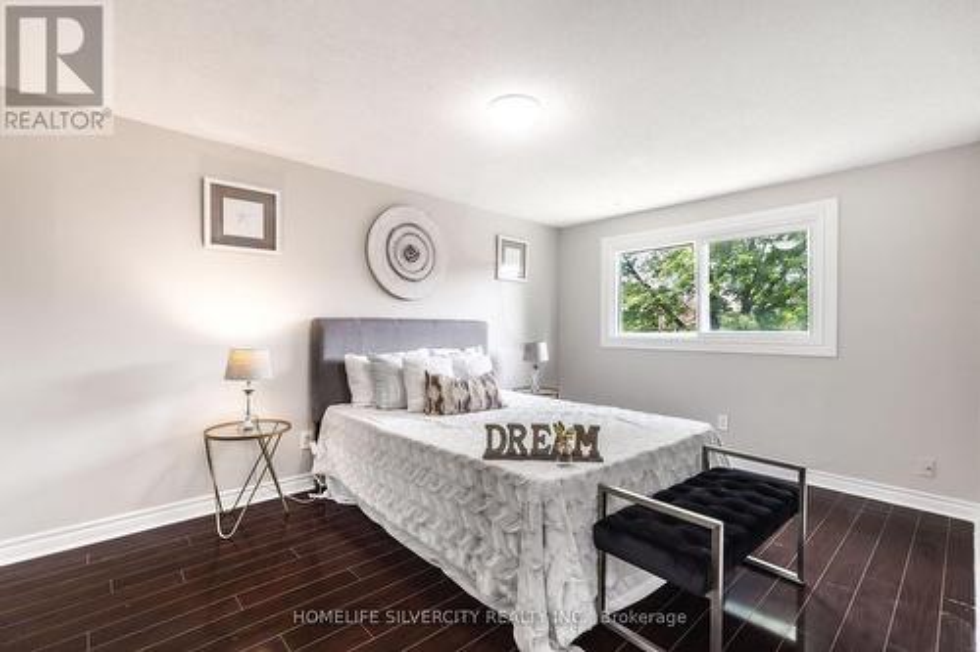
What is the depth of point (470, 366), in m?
3.586
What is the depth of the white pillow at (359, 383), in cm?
326.0
